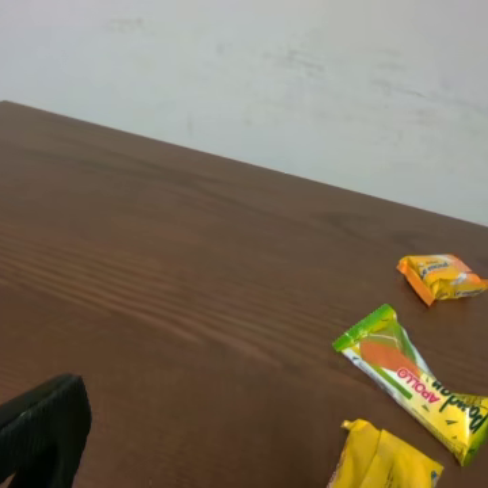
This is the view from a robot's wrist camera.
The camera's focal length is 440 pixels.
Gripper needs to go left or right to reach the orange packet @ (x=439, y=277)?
right
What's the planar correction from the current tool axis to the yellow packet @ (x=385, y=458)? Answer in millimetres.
right 55 millimetres / down 143 millimetres
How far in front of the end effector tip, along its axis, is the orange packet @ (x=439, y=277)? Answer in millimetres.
297 millimetres
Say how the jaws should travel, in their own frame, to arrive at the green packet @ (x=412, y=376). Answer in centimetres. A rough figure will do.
right 9 centimetres / down 14 centimetres / forward 16 centimetres
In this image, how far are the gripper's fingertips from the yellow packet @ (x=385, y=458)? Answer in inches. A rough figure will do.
7 inches
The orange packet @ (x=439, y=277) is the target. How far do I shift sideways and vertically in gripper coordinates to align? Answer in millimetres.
right 146 millimetres / down 143 millimetres
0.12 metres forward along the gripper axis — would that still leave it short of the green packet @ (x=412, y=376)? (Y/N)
Y
